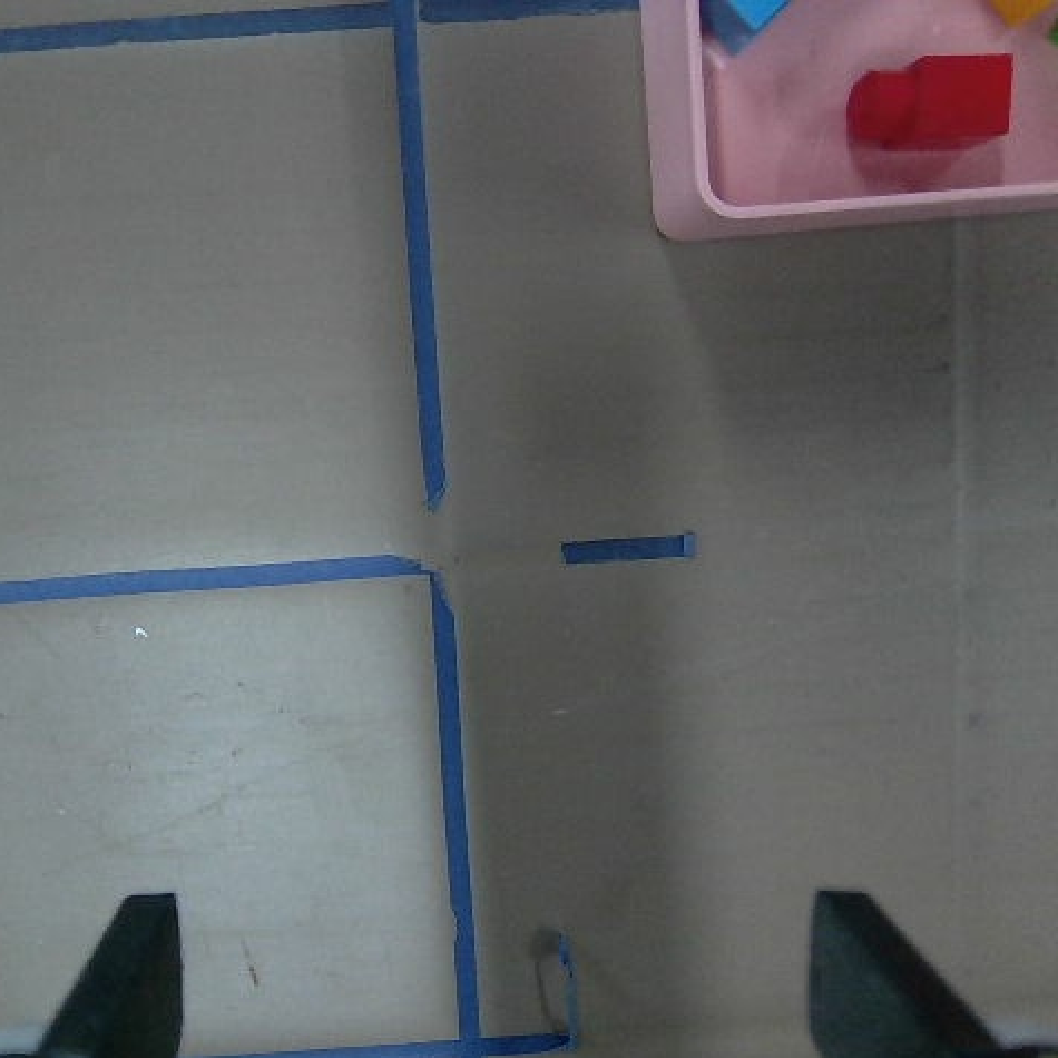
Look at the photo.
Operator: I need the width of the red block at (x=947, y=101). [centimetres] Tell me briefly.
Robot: The real-world width of the red block at (x=947, y=101) is close to 3.6 cm.
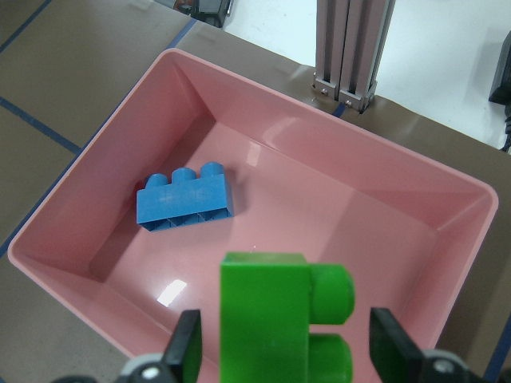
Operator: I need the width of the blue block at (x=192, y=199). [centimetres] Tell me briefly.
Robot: The real-world width of the blue block at (x=192, y=199) is close to 6.0 cm.
